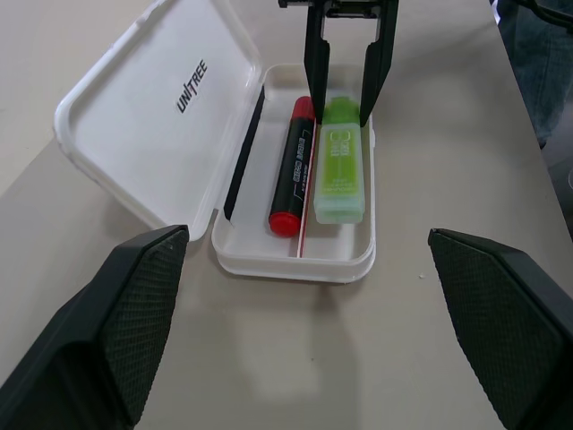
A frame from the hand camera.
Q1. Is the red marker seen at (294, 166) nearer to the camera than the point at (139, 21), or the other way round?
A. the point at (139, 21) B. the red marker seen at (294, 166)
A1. A.

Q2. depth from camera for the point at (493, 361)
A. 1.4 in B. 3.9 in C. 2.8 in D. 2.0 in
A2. C.

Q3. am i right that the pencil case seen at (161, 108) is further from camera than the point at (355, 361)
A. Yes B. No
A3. A.

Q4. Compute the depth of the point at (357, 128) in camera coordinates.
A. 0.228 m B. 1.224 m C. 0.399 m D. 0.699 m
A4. A.

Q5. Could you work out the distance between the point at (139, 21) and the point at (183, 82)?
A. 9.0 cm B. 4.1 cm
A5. B.

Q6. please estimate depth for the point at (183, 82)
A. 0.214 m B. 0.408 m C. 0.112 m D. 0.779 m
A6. A.

